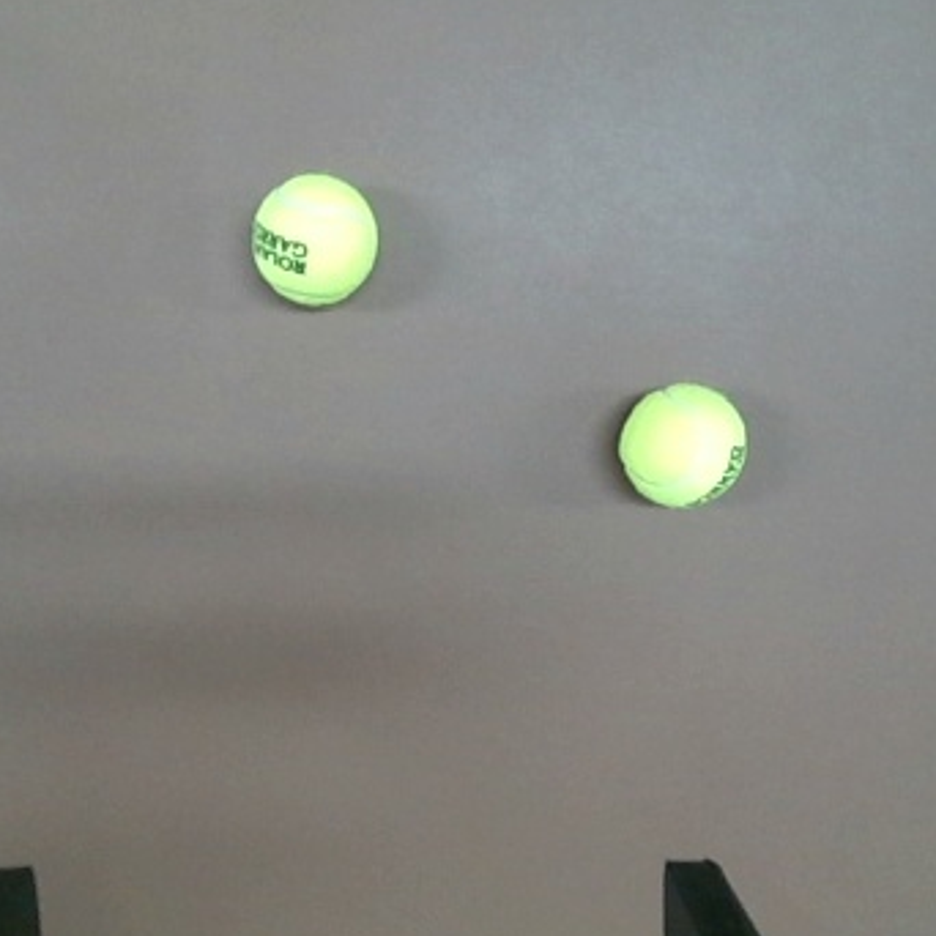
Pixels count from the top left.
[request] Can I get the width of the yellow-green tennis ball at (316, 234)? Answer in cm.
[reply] Approximately 6.5 cm.
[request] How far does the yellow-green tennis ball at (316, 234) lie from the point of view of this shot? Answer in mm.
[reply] That's 547 mm.
